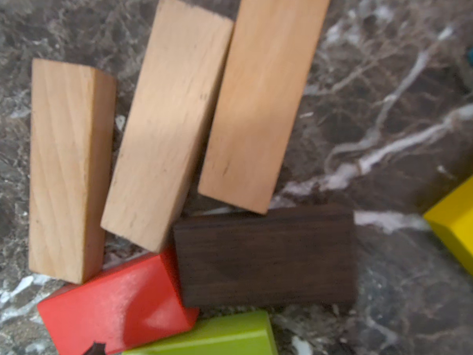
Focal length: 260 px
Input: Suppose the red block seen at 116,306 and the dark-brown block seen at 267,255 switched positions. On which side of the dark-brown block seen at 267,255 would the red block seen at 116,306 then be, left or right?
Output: right
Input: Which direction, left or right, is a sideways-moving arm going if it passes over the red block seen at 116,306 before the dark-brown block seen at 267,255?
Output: right
